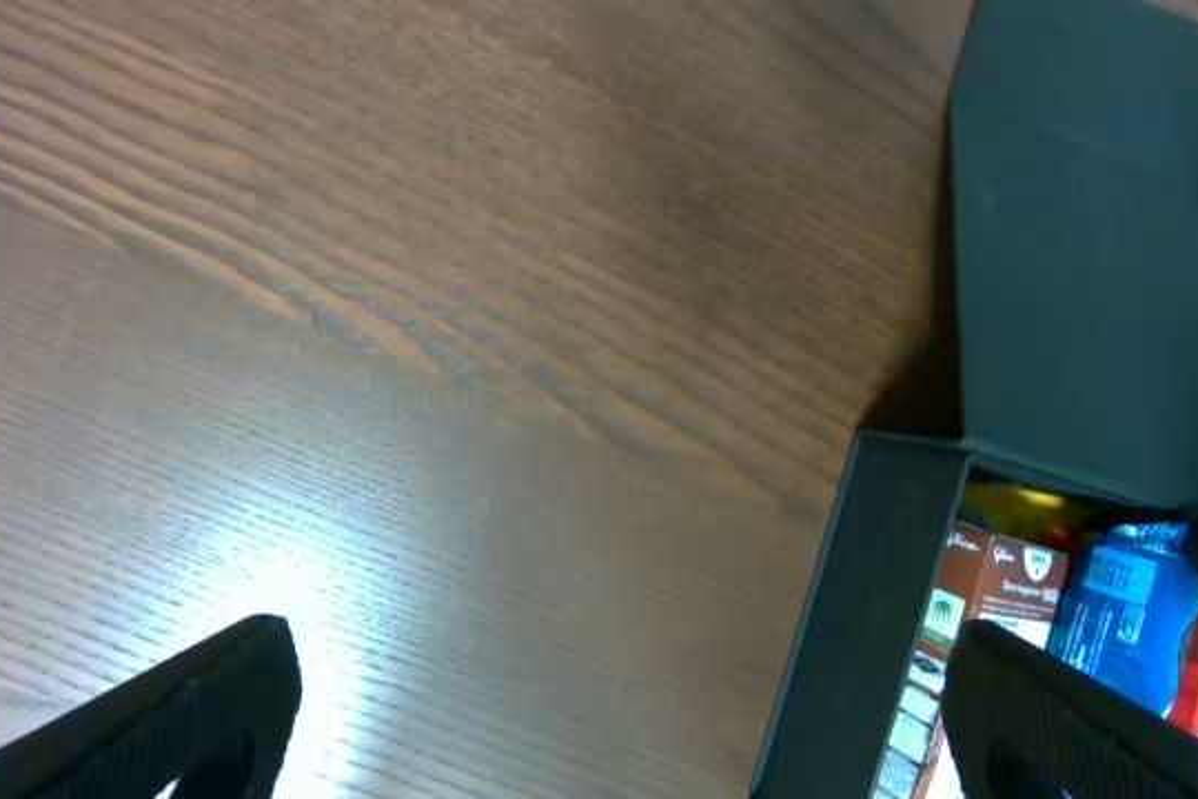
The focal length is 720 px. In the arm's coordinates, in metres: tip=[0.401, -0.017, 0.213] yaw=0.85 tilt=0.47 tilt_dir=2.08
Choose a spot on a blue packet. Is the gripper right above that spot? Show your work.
Blue packet: at (1134, 595)
Spot straight below the gripper: (525, 468)
Gap right in the image ≈ 0.223 m
Gap up in the image ≈ -0.041 m
Image right, in the arm's axes = (cos(yaw), sin(yaw)) = (cos(0.85), sin(0.85)) = (0.660, 0.751)
Image up, in the arm's axes = (-sin(yaw), cos(yaw)) = (-0.751, 0.660)
Move = gap right · image right + gap up · image up = 0.223 · (0.660, 0.751) + (-0.041) · (-0.751, 0.660) = (0.178, 0.140) m
Goal = tip + move = (0.401, -0.017) + (0.178, 0.140) = (0.579, 0.123) m
Length of the move = √(0.178² + 0.140²) = 0.226 m
Lined up (within 0.02 m)? 0.226 ≥ 0.02, so no
